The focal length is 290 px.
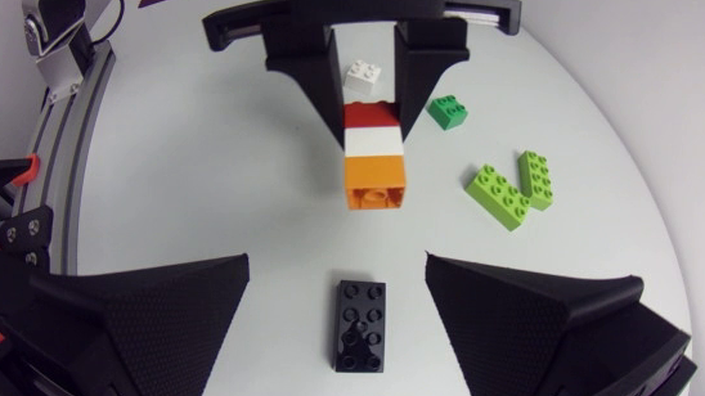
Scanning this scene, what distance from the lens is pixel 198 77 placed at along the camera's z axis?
28.7 centimetres

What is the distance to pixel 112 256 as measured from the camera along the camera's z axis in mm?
179

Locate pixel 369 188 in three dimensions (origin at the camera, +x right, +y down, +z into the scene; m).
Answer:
(0.009, -0.005, 0.147)

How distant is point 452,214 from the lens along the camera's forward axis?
0.829 feet

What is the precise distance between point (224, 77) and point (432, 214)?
267mm

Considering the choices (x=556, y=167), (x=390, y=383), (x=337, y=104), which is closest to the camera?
(x=337, y=104)

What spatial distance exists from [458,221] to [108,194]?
0.325m

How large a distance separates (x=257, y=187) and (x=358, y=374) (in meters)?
0.166

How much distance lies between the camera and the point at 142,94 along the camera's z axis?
26.4 centimetres

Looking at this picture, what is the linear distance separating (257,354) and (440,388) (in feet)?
0.443

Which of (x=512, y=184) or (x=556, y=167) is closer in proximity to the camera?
(x=512, y=184)

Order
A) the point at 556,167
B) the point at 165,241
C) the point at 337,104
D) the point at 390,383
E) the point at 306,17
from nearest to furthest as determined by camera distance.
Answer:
1. the point at 306,17
2. the point at 337,104
3. the point at 390,383
4. the point at 165,241
5. the point at 556,167

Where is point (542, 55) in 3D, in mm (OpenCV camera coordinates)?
(428, -310, 496)

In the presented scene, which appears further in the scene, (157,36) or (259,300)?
(157,36)

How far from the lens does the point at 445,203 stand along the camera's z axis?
0.257 meters

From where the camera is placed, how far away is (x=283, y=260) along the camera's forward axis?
0.209 m

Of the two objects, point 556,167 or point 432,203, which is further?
point 556,167

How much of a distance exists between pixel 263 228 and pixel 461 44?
0.184 meters

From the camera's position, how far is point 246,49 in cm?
32.3

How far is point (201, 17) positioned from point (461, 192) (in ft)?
1.496

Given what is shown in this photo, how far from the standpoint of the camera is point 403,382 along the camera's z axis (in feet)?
0.585

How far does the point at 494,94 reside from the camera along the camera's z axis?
36.2cm

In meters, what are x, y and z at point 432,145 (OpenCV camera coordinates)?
(0.083, -0.053, 0.289)
